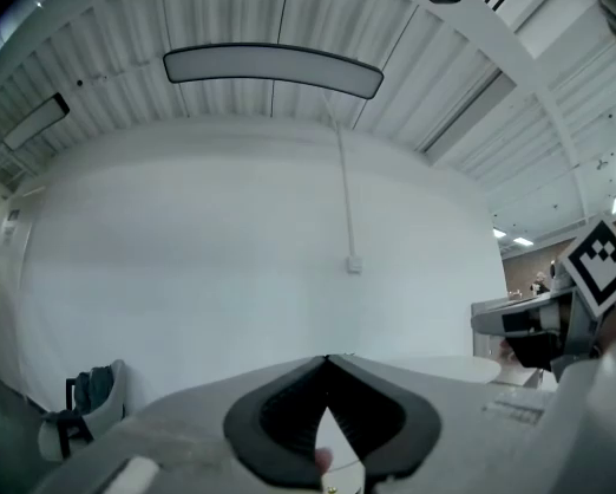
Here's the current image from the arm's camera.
Between the white wall located at <233, 253> and the surface at <263, 161>, the object deeper in the scene is the surface at <263, 161>.
Looking through the camera, the surface at <406, 215> is about 118.9 centimetres away.
The surface at <430, 313> is at a depth of 98.9 centimetres.
In terms of distance to the camera, between the surface at <230, 190> and the surface at <279, 361> the larger belongs to the surface at <230, 190>.
Of the surface at <288, 358> and the surface at <225, 109>, the more distant from the viewpoint is the surface at <225, 109>.
